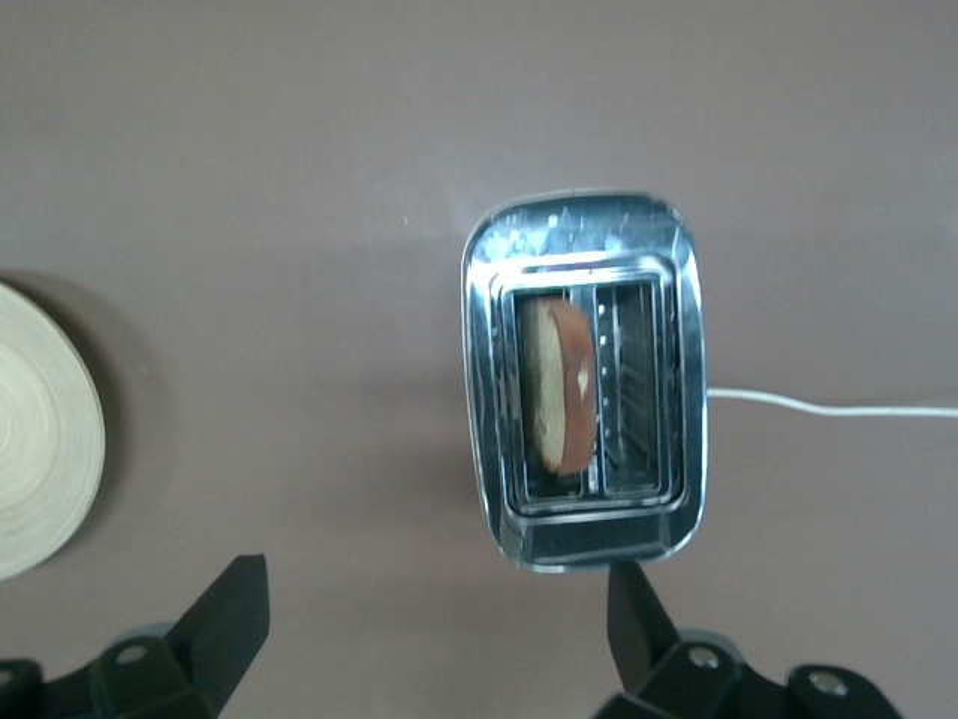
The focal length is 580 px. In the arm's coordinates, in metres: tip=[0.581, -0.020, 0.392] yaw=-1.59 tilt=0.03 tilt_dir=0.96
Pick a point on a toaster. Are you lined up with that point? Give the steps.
Toaster: pixel (586, 240)
Where the gripper would land: (470, 418)
Offset right in the picture ≈ 0.075 m
Offset up in the picture ≈ 0.113 m
Picture right, in the arm's axes = (cos(yaw), sin(yaw)) = (cos(-1.59), sin(-1.59)) = (-0.019, -1.000)
Picture up, in the arm's axes = (-sin(yaw), cos(yaw)) = (1.000, -0.019)
Move = offset right · picture right + offset up · picture up = 0.075 · (-0.019, -1.000) + 0.113 · (1.000, -0.019) = (0.112, -0.077) m
Target = tip + move = (0.581, -0.020) + (0.112, -0.077) = (0.693, -0.097) m
Distance to move = √(0.112² + (-0.077)²) = 0.136 m
Lined up (within 0.02 m)? 0.136 ≥ 0.02, so no
